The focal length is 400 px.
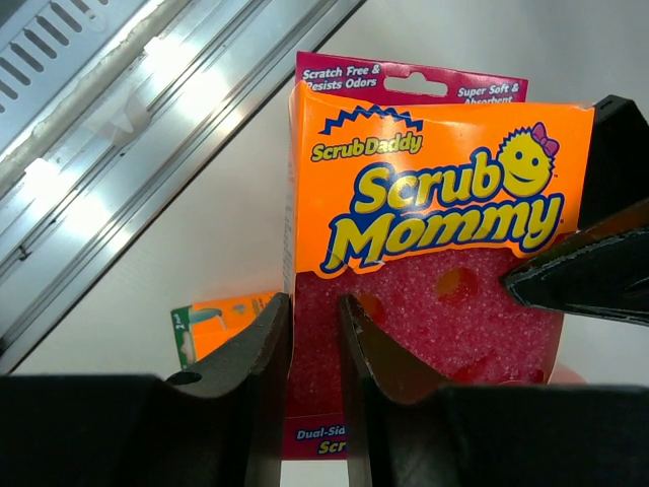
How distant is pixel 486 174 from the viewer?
0.433 ft

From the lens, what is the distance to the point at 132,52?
0.798 ft

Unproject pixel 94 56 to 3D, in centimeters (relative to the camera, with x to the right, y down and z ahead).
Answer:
(-13.8, -11.5, 23.7)

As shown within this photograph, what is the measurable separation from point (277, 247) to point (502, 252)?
0.198 meters

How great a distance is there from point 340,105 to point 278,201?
0.187 meters

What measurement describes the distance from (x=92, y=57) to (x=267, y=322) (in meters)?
0.222

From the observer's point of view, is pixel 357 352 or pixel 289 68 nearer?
pixel 357 352

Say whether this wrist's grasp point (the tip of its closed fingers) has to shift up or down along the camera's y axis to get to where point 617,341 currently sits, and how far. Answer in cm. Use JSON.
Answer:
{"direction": "down", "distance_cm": 9.9}

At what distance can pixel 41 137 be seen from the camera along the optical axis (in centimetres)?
24.0

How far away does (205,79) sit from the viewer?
0.262 meters

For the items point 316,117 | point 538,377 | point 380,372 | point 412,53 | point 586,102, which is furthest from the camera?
point 586,102

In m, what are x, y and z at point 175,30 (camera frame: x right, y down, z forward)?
(-0.094, -0.136, 0.248)

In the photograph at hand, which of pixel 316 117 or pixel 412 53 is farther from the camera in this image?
pixel 412 53

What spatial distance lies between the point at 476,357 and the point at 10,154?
280 millimetres

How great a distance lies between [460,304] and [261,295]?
19.7 cm

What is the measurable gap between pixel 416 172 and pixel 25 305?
27.8cm

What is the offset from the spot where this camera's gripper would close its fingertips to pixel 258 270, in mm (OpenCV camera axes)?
(-48, -2, 164)

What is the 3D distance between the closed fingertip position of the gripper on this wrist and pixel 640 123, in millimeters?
162

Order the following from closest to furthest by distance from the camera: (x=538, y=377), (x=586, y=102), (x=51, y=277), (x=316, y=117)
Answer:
(x=316, y=117), (x=538, y=377), (x=51, y=277), (x=586, y=102)

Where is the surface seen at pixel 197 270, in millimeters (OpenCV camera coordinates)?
(-95, 18, 298)

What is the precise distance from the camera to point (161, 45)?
9.76 inches

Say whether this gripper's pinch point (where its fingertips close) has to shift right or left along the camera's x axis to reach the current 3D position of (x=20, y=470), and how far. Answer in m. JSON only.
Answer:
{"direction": "left", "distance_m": 0.019}

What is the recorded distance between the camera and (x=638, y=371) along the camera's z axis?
53.0 centimetres

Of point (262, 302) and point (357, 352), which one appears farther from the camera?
point (262, 302)

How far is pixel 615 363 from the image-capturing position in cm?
50.7

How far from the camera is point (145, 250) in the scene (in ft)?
0.925

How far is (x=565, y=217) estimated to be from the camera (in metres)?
0.143
